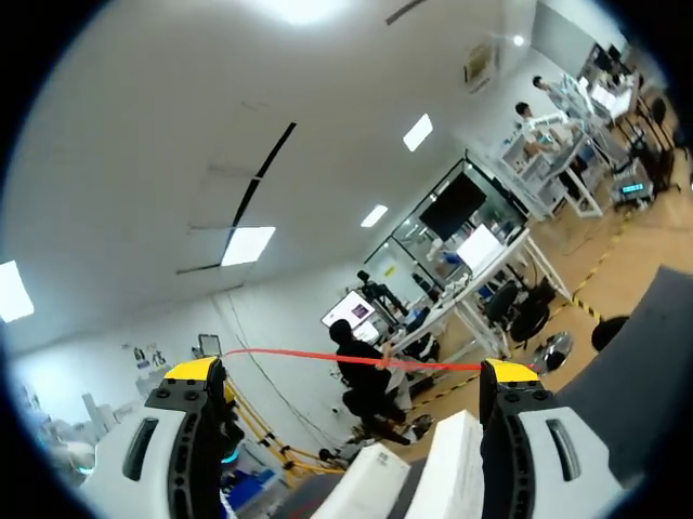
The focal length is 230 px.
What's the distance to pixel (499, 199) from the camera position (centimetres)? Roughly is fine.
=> 465 cm
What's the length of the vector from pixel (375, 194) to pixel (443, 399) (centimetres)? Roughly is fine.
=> 339 cm
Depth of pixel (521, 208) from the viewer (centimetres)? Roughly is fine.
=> 438 cm
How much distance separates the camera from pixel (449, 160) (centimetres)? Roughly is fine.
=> 501 cm
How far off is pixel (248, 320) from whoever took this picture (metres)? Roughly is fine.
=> 2.86 m
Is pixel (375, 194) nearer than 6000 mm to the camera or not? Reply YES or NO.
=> YES
